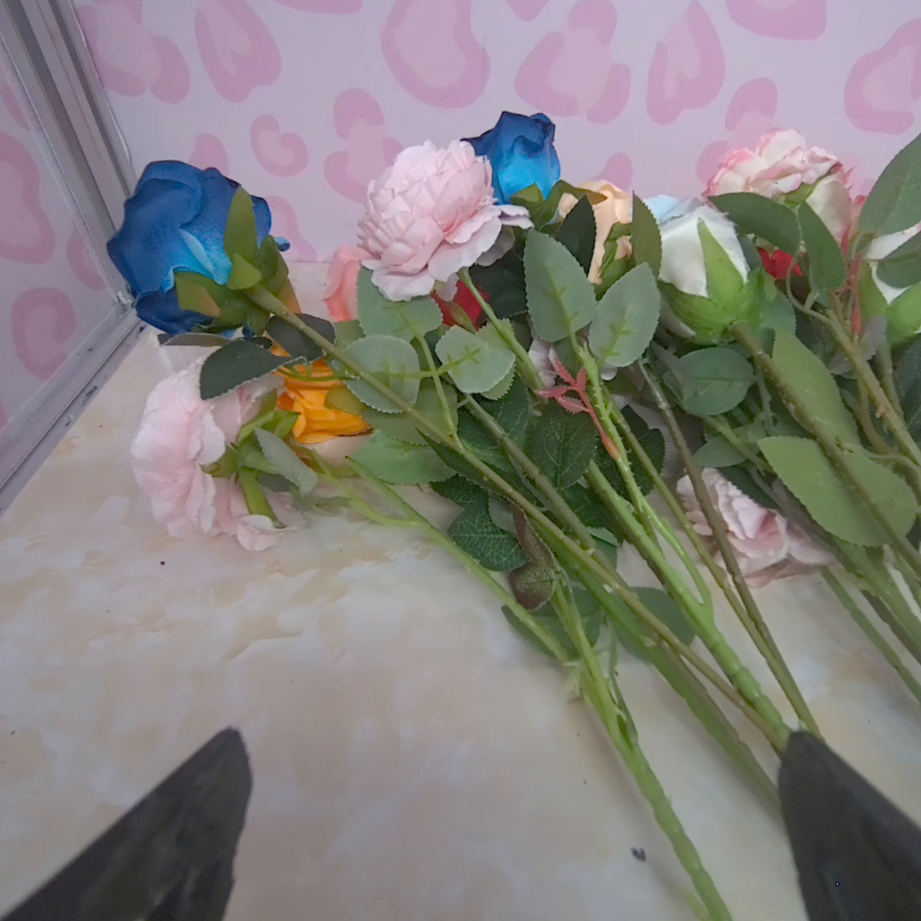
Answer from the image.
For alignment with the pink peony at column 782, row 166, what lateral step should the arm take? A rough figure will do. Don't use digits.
fourteen centimetres to the right
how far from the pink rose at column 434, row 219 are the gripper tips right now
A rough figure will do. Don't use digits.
nineteen centimetres
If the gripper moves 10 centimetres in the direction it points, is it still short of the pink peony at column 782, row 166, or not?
yes
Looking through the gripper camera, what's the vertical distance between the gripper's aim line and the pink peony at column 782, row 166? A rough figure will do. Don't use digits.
eight centimetres up
